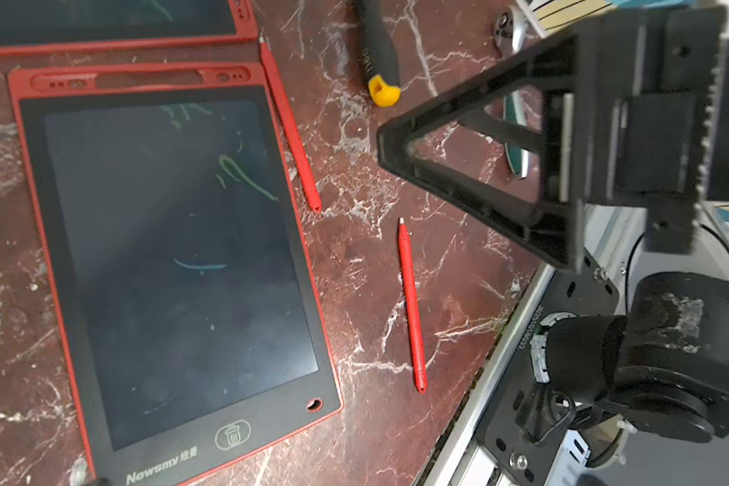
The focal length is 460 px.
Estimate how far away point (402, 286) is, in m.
0.34
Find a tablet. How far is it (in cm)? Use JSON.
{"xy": [154, 158], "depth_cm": 27.1}
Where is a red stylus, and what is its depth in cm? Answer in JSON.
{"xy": [404, 235], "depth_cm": 34.3}
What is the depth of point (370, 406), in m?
0.31
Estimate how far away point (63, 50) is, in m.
0.26
